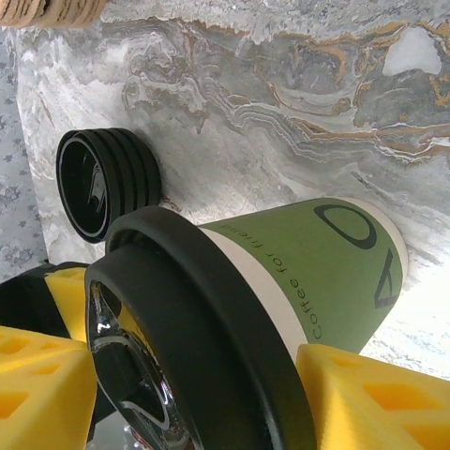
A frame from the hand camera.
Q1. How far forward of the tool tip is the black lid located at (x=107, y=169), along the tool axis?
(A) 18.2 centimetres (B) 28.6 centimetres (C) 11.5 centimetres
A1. A

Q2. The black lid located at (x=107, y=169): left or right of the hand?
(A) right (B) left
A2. B

